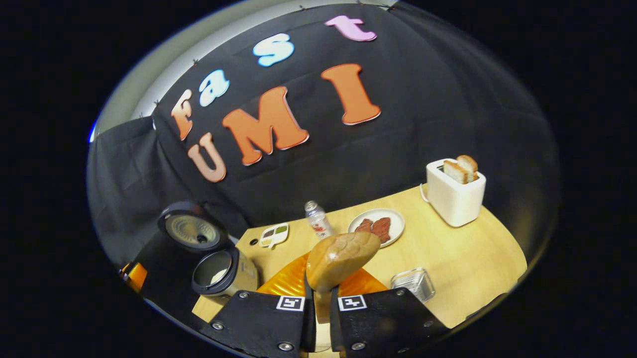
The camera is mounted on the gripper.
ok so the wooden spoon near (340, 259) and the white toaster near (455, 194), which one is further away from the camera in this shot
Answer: The white toaster.
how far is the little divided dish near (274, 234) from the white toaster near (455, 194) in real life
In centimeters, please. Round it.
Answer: Roughly 75 cm.
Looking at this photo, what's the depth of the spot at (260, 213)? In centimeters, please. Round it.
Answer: Roughly 87 cm.
